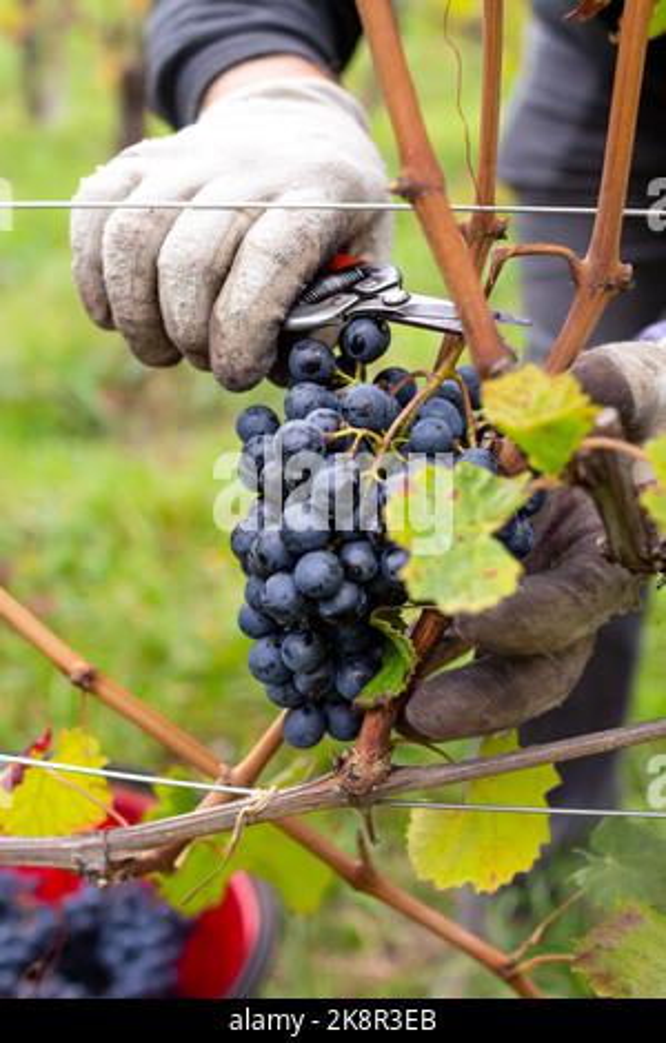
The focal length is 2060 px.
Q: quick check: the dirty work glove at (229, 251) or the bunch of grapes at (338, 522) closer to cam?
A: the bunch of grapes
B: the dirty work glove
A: A
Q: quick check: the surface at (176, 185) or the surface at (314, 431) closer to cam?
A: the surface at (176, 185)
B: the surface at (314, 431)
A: B
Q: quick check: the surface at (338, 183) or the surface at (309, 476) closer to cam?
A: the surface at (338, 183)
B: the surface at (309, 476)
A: B
